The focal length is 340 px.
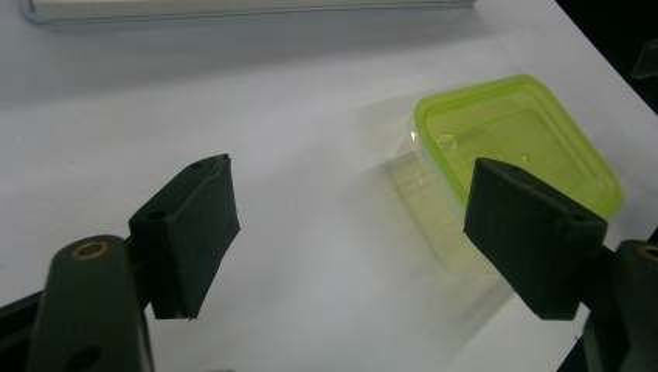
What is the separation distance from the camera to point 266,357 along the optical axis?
145 millimetres

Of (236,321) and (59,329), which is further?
(236,321)

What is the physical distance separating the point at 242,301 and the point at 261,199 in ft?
0.17

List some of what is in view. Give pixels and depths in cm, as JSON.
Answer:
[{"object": "square yellow-green lidded container", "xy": [520, 146], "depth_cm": 21.5}]

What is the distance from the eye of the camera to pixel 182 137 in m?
0.17

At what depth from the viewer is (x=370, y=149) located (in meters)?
0.22

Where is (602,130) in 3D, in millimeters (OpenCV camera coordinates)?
(309, -63, 377)

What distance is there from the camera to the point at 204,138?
0.18 m

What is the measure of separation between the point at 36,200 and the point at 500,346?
0.24m

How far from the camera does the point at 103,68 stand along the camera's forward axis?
0.562ft

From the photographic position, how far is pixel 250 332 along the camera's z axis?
14.6cm

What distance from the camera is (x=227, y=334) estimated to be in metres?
0.14

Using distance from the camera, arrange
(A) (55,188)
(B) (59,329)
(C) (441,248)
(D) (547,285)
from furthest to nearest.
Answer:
(C) (441,248) → (A) (55,188) → (D) (547,285) → (B) (59,329)

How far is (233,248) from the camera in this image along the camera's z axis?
159mm

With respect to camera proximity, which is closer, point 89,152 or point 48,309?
point 48,309

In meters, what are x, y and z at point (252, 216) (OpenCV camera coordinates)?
(-0.039, 0.015, 0.170)

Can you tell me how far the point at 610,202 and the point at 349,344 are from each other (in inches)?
7.82

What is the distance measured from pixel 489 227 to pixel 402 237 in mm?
108
